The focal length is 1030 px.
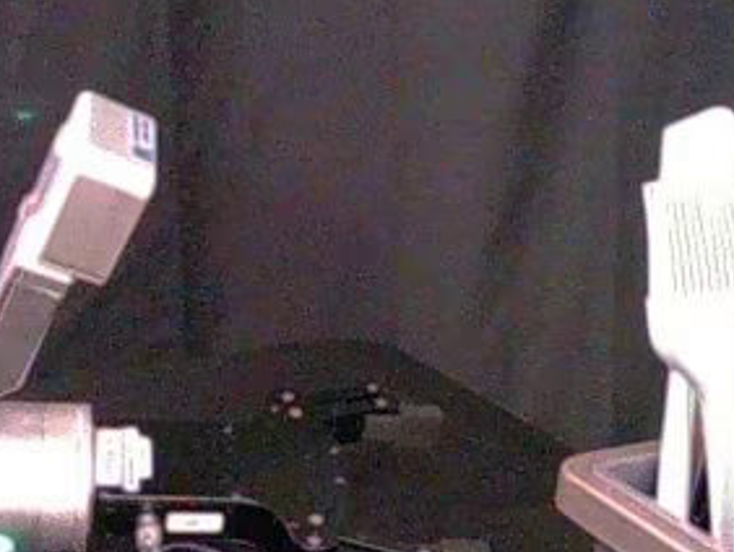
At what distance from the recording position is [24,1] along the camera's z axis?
71.1cm

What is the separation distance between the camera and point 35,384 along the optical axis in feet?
2.558

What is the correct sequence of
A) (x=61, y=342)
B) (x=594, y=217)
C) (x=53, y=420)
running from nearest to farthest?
(x=53, y=420)
(x=61, y=342)
(x=594, y=217)

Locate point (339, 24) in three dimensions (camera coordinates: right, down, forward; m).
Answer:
(-0.023, -0.189, 0.814)

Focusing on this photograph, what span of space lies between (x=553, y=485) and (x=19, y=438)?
39.4 cm

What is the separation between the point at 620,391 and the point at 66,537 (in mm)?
696

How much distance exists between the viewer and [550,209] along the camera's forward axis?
0.918m

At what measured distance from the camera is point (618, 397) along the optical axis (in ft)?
3.175

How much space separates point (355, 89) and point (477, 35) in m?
0.107

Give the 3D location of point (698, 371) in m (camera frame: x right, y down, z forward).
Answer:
(0.087, 0.026, 0.277)

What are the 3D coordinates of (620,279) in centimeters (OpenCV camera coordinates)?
(22.5, 0.7, 94.7)

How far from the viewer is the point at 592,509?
0.966 feet

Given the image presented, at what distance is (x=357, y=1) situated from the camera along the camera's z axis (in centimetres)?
81.3

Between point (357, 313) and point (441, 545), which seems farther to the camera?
point (357, 313)

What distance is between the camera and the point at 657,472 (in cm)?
31.1

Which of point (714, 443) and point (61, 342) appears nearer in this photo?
point (714, 443)

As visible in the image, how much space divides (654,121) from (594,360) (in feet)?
0.717

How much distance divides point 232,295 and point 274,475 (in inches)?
18.43

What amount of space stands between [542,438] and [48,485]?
443 mm

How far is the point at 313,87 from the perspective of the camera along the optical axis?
822mm

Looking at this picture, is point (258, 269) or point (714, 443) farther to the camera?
point (258, 269)

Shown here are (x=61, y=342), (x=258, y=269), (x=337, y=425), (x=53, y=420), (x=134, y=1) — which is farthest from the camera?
(x=258, y=269)

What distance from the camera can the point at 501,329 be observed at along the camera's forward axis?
94.6 cm
